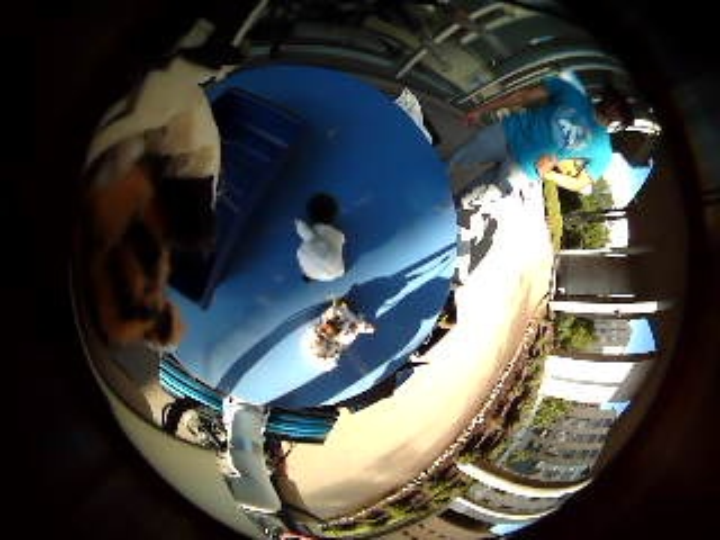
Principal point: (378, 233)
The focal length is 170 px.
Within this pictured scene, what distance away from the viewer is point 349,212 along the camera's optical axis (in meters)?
0.43

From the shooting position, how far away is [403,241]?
51.2 cm

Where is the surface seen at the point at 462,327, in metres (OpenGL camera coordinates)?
(1.174, -1.053, -2.020)

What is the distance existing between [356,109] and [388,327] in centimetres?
68.8

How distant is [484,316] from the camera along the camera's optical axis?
2355 mm

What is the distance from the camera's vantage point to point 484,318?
7.746 ft

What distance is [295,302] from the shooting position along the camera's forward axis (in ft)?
1.15

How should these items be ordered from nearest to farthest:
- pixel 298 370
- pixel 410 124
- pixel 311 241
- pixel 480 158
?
pixel 311 241, pixel 298 370, pixel 410 124, pixel 480 158

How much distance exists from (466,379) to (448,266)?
2865mm

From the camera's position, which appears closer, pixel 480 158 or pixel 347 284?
pixel 347 284

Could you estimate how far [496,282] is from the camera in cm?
258.0

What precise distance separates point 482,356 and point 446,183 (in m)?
3.22

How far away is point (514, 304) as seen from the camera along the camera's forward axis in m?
3.14

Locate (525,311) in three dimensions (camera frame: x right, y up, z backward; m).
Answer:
(4.342, -1.796, -3.682)

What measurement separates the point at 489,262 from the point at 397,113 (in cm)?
271.2

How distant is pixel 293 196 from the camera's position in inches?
14.04

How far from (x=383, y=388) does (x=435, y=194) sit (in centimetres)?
99.1

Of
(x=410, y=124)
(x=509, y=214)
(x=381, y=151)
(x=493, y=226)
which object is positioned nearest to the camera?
(x=381, y=151)

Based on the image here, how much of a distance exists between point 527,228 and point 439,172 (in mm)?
5297

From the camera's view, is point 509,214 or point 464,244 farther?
point 509,214

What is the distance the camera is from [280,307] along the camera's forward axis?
0.33 m

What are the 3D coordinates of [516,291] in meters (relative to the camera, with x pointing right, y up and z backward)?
(3.318, -0.983, -3.195)

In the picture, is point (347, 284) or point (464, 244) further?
point (464, 244)
